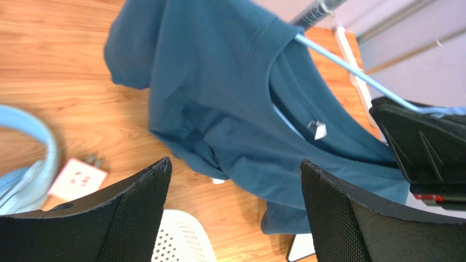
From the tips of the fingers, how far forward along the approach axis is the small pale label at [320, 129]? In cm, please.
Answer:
7 centimeters
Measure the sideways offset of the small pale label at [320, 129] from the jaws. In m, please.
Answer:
Right 0.08 meters
